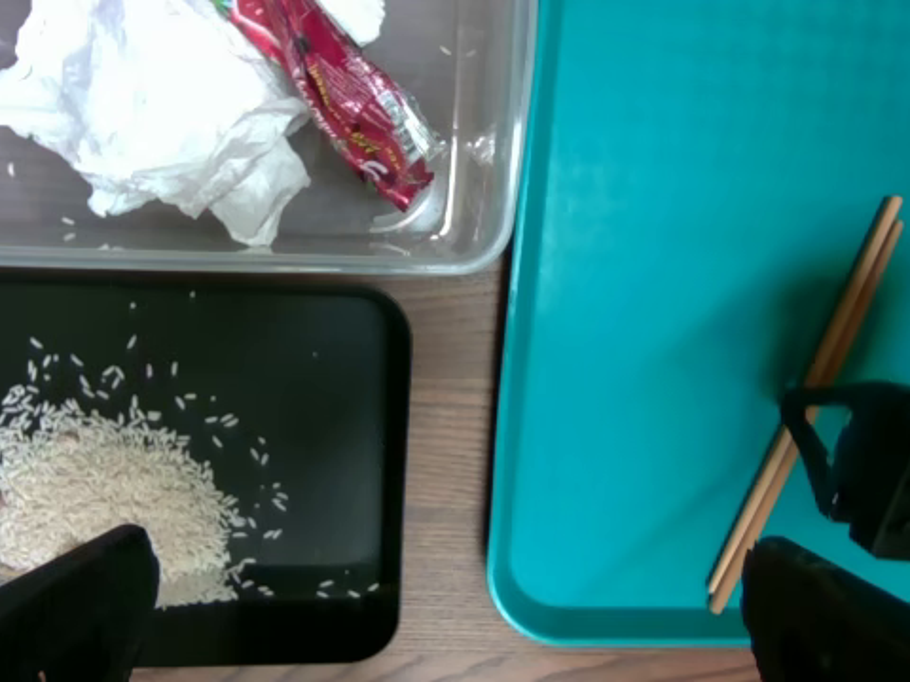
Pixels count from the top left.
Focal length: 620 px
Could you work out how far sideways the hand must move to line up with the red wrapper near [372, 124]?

left: 3.5cm

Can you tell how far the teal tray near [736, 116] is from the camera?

31.5cm

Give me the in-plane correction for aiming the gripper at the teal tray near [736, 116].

right: 14.6cm, then up: 3.9cm

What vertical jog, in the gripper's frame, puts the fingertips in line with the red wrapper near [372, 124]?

up: 4.0cm

